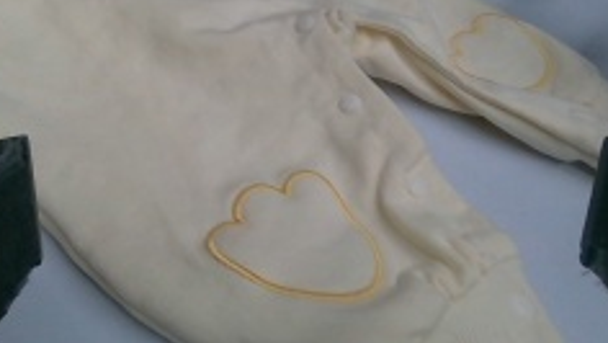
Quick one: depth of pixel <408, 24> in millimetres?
294mm

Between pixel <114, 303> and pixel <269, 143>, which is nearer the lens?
Pixel <114, 303>

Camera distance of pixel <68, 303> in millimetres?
169mm

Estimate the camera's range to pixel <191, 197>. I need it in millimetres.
205mm

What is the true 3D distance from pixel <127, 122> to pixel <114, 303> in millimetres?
78mm

